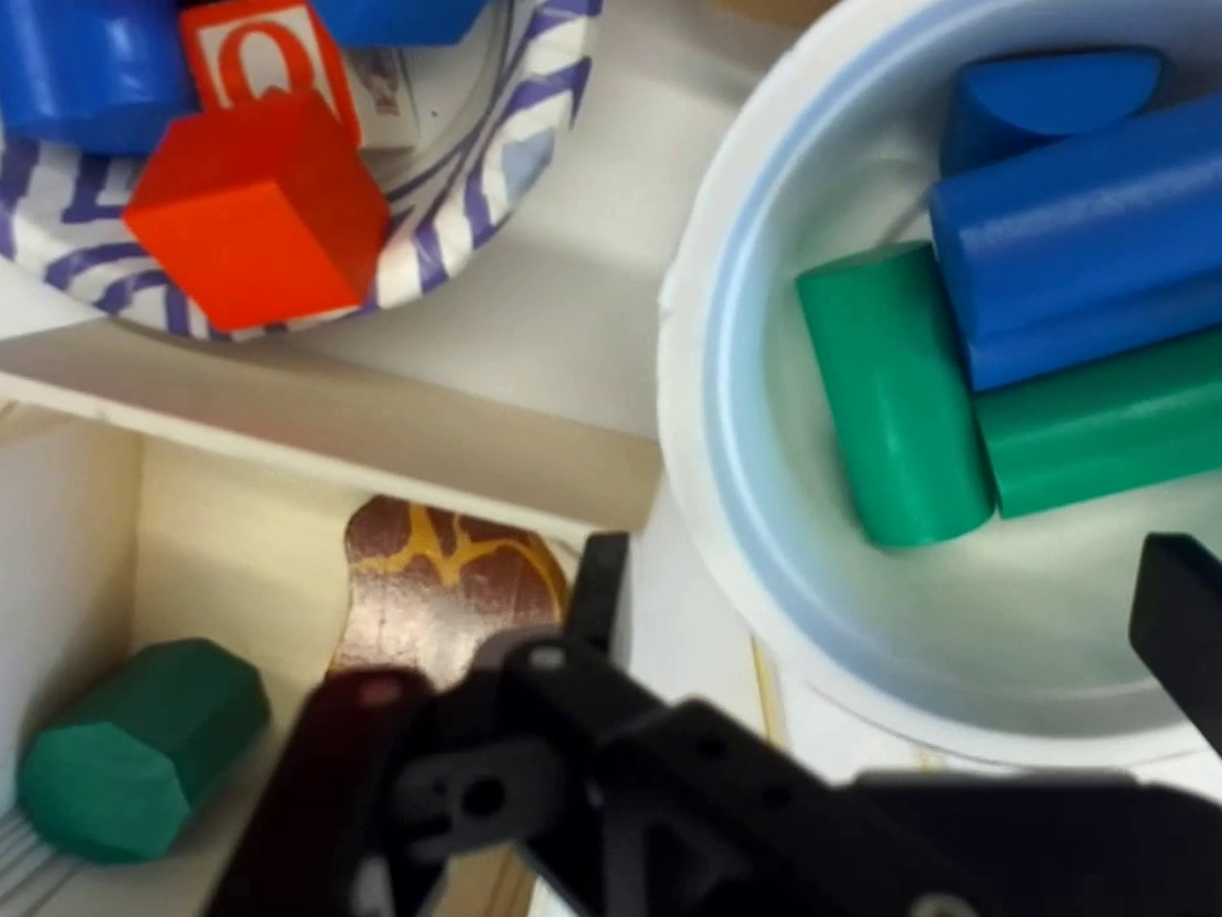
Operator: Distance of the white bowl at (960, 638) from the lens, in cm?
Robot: Close to 19.7 cm.
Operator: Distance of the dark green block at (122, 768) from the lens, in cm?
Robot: Close to 21.8 cm.
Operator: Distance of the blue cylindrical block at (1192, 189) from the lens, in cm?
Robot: Close to 16.7 cm.
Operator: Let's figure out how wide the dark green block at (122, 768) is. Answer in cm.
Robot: Just about 3.8 cm.
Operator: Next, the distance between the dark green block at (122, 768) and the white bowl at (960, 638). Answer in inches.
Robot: Somewhere around 7.6 in.
